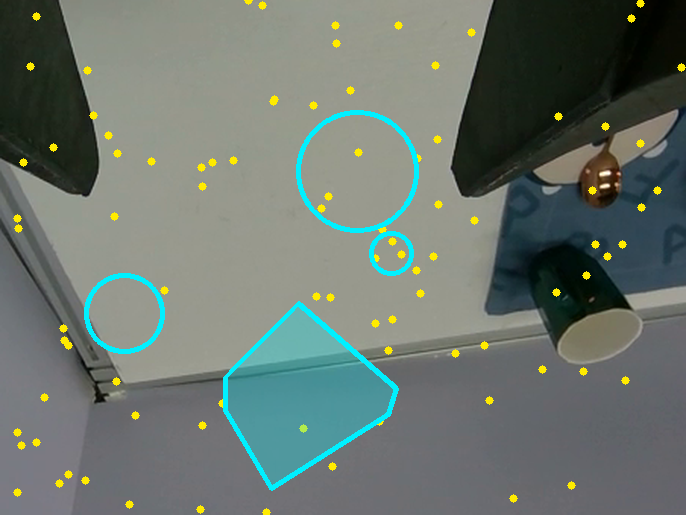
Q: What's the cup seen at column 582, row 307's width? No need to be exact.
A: Approximately 78 mm
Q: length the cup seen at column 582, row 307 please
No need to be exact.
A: Approximately 127 mm
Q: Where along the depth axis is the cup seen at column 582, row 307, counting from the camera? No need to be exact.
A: Approximately 576 mm
